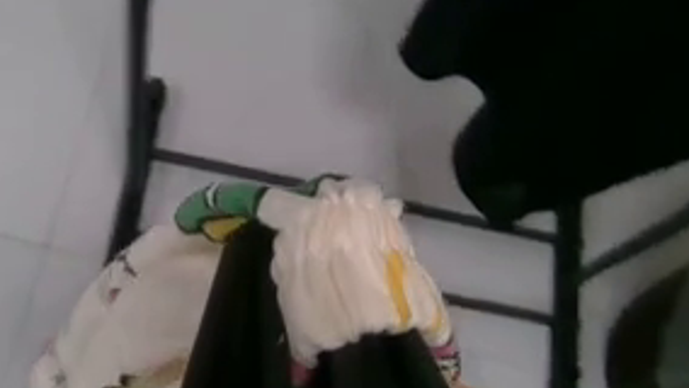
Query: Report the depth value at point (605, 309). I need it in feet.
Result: 4.5 feet, roughly.
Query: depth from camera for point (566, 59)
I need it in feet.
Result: Around 2.6 feet.
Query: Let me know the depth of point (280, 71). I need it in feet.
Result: Approximately 4.5 feet.
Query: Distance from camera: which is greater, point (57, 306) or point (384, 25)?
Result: Point (384, 25) sits farther back.
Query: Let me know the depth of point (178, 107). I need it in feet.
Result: Approximately 4.2 feet.
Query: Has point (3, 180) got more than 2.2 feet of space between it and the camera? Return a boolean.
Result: true
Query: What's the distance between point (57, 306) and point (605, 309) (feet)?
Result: The distance is about 2.9 feet.
